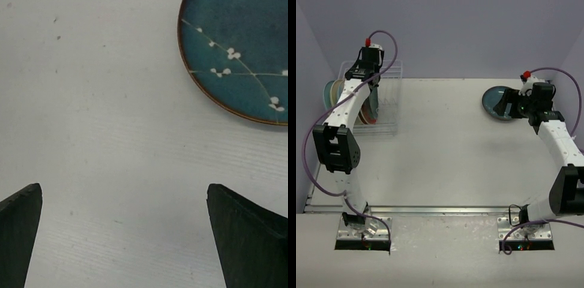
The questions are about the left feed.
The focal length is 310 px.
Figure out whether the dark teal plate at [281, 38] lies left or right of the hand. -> I'm going with right.
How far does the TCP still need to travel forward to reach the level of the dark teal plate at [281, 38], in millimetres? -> Around 200 millimetres to go.
